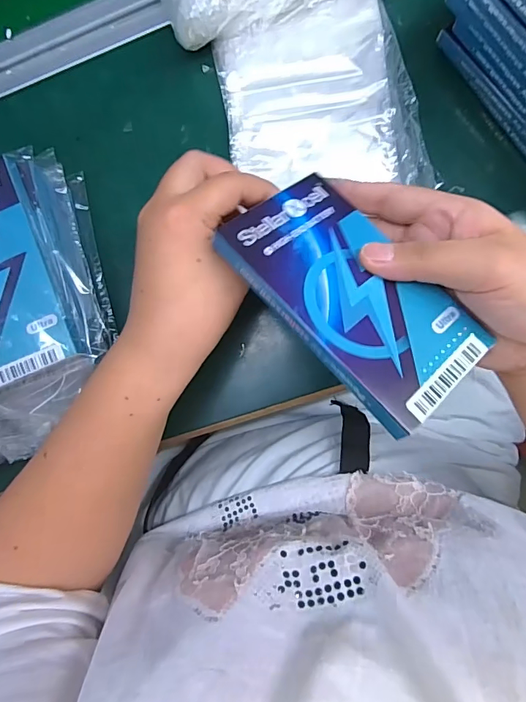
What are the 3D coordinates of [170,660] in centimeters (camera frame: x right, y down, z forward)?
(-3.9, 12.7, 17.8)

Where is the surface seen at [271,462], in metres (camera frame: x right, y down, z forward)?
(0.006, 0.092, 0.362)

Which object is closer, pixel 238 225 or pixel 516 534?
pixel 238 225

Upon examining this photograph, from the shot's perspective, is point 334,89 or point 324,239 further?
point 334,89

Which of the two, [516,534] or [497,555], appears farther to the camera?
[516,534]

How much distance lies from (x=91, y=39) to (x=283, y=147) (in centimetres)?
18.3

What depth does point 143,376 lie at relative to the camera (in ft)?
0.749

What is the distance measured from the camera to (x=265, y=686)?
176 millimetres

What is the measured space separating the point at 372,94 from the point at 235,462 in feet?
0.982

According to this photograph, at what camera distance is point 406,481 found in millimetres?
308

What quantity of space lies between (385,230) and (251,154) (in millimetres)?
119

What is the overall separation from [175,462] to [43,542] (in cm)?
19.4

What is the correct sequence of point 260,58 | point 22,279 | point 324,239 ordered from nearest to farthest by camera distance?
1. point 324,239
2. point 22,279
3. point 260,58

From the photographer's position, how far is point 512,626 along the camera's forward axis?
0.603 feet

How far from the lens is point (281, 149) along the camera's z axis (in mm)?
307

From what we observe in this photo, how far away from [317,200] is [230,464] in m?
0.236

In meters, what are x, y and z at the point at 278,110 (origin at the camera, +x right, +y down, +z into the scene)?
(0.010, -0.169, 0.303)

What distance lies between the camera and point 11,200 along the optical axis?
25.7cm

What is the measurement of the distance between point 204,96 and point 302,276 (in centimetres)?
19.2

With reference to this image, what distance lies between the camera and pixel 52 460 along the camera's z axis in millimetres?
240

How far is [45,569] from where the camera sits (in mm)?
238

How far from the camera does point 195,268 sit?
8.67 inches

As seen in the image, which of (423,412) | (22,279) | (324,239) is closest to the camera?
(423,412)
